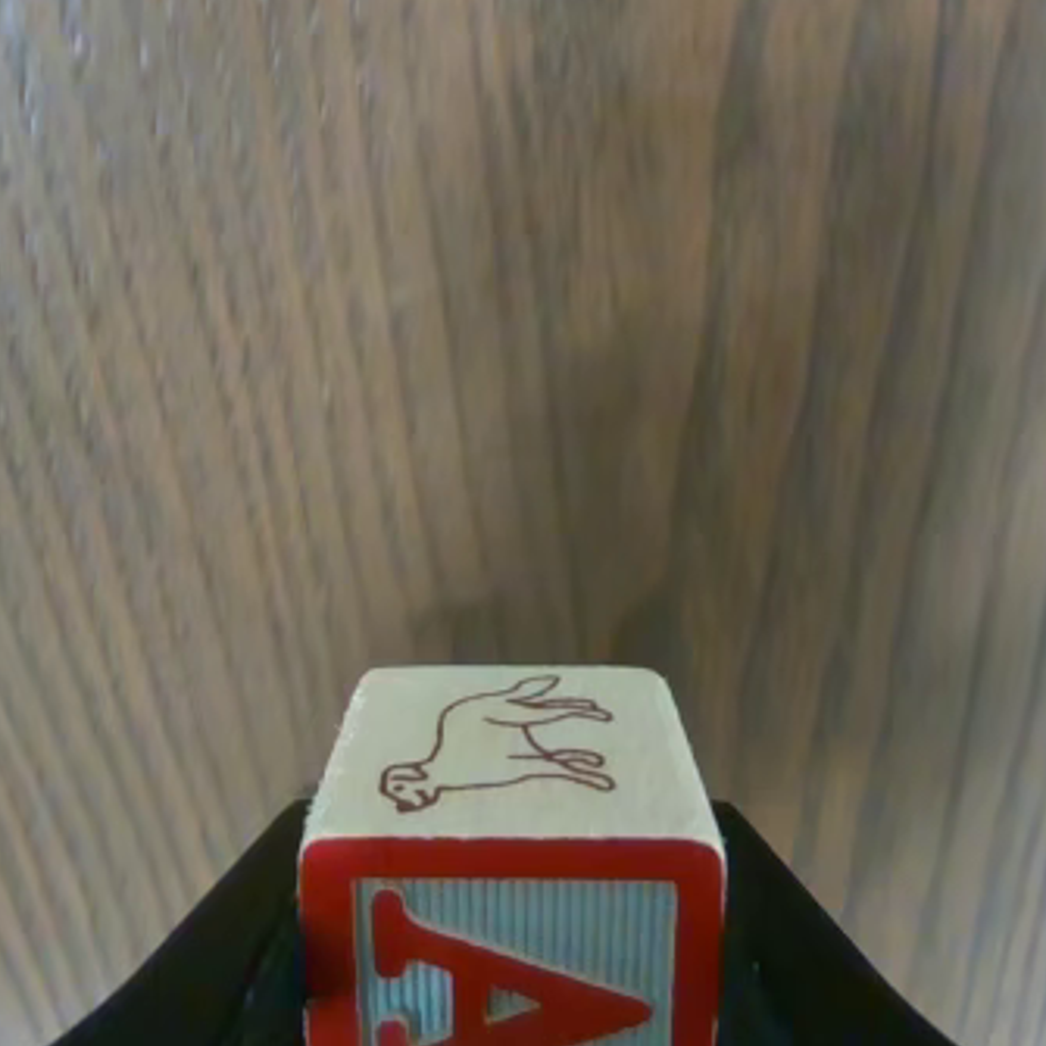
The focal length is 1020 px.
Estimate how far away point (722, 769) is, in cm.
14.6
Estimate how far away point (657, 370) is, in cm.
11.7
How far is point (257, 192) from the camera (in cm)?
9.7
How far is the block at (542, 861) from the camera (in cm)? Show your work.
Physical size ≈ 2.9 cm
Opposite edges: (301, 861), (722, 861)
Size in the image = 722 - 301 = 421 px
Depth = focal length × physical size / size in the image = 1020 × 2.9 / 421 = 7.0 cm
